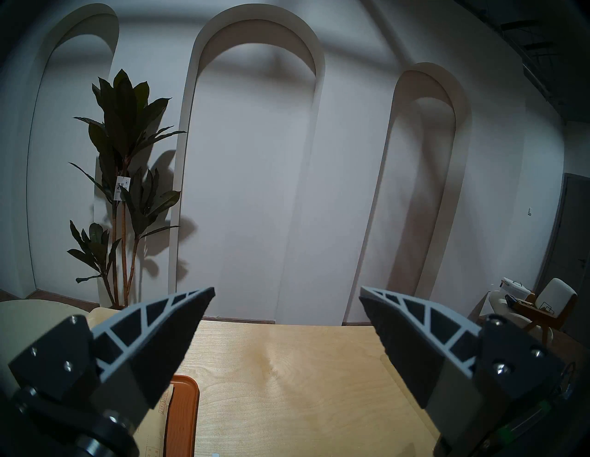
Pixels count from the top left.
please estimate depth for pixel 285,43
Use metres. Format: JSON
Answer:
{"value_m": 1.37}
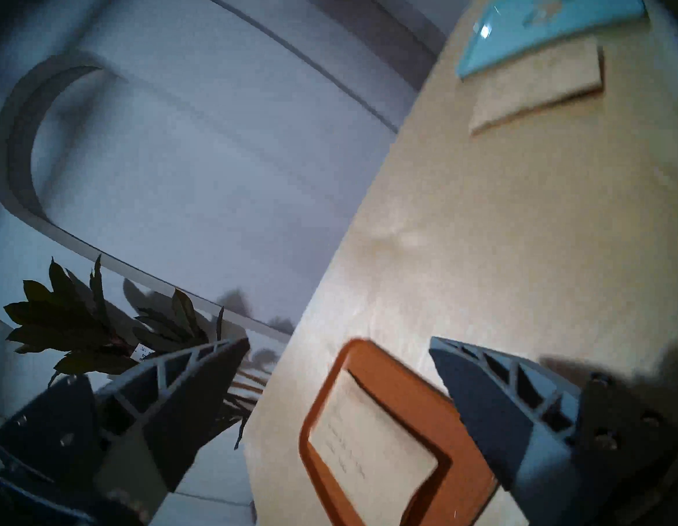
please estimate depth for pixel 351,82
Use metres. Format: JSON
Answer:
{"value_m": 1.61}
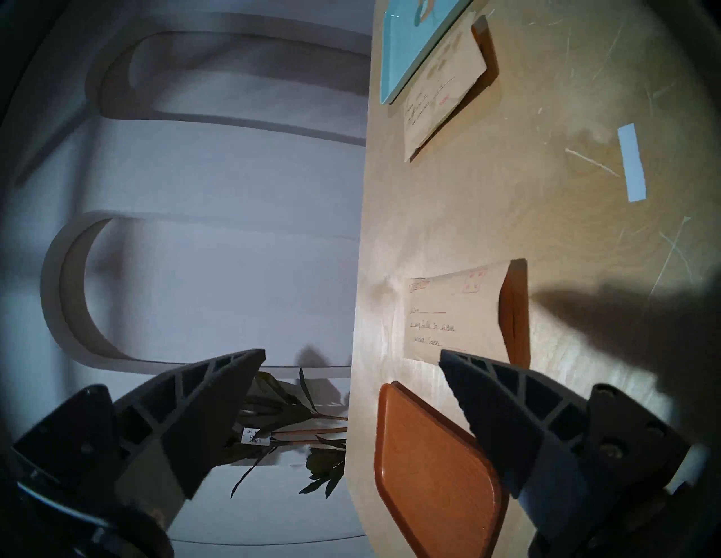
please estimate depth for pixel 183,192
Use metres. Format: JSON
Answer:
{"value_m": 1.28}
